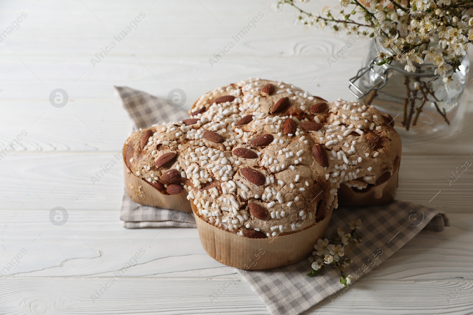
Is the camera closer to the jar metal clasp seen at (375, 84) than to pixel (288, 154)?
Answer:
nope
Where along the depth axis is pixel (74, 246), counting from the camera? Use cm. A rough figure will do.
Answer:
53
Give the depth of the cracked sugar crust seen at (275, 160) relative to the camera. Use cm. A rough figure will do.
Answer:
48
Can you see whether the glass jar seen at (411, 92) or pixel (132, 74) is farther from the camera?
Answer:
pixel (132, 74)
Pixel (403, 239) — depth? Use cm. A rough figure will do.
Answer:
51
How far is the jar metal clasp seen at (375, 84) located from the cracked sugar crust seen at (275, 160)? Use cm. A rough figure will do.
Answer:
17
